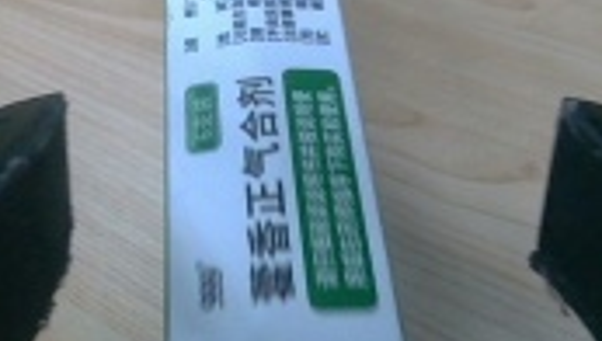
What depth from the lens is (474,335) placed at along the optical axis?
0.186 metres

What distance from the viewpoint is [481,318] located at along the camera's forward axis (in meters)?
0.188

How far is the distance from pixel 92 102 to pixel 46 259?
13.8 centimetres

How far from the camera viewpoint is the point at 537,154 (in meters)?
0.212

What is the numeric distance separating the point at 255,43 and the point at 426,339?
0.331 feet

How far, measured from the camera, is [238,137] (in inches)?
3.99

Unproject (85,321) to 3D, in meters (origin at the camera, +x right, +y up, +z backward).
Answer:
(-0.053, -0.037, -0.184)

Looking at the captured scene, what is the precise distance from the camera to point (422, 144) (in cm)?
21.3

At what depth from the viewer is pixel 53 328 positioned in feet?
0.599

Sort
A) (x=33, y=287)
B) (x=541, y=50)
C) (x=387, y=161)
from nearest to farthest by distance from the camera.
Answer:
(x=33, y=287) → (x=387, y=161) → (x=541, y=50)

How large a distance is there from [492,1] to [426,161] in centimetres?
6.6

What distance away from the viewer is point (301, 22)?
0.112m

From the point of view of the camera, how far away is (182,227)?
9.5 cm

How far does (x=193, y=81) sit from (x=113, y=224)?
3.97 inches

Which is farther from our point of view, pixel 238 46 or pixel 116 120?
pixel 116 120

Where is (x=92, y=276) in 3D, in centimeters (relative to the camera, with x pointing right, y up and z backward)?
(-5.3, -2.7, -19.0)

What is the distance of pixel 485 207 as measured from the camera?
0.203 m

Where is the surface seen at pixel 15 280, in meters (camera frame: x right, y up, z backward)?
(-0.030, -0.012, -0.078)

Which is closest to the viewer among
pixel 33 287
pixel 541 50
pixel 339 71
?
pixel 33 287

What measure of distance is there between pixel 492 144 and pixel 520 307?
0.047 metres

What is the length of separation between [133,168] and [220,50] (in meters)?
0.105

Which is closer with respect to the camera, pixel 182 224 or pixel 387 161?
pixel 182 224

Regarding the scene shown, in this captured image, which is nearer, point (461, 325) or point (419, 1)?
point (461, 325)
